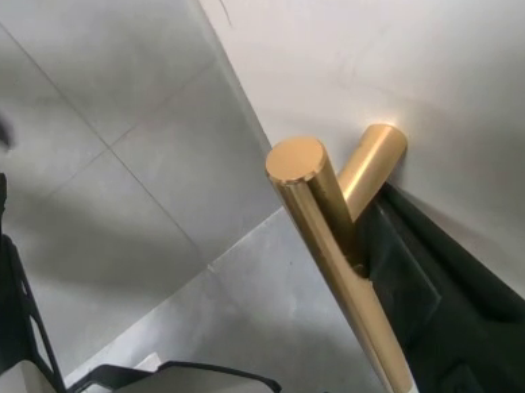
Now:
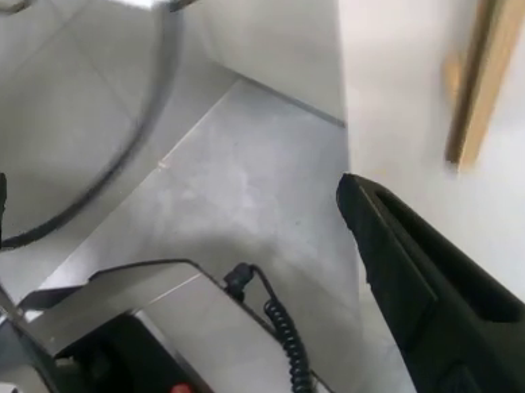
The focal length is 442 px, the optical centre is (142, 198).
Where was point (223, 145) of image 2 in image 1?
[277, 261]
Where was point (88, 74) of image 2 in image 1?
[130, 190]
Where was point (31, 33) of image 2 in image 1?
[71, 155]
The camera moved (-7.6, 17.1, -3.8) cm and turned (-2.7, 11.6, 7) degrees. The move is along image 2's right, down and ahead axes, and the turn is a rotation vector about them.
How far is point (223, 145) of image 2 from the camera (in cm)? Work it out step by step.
Same point in image 1: (277, 261)
Lens distortion: small
Without the rotation = (277, 261) rotated by (2.7, -11.6, -7) degrees = (188, 227)
Disparity in y = 227 - 145 = 82 px
Pixels from centre = 227 - 198 = 29 px
Depth = (focal length * move down - pixels from centre * move ahead) / disparity = (442 * 17.1 - 29 * (-3.8)) / 82 = (7558.2 - (-110.2)) / 82 = 7668.4 / 82 = 93.5 cm
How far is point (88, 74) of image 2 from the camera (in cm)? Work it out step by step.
Same point in image 1: (130, 190)
Lens distortion: small
Without the rotation = (130, 190) rotated by (2.7, -11.6, -7) degrees = (37, 176)
Disparity in y = 176 - 74 = 102 px
Pixels from centre = 176 - 198 = -22 px
Depth = (focal length * move down - pixels from centre * move ahead) / disparity = (442 * 17.1 - (-22) * (-3.8)) / 102 = (7558.2 - 83.6) / 102 = 7474.6 / 102 = 73.3 cm
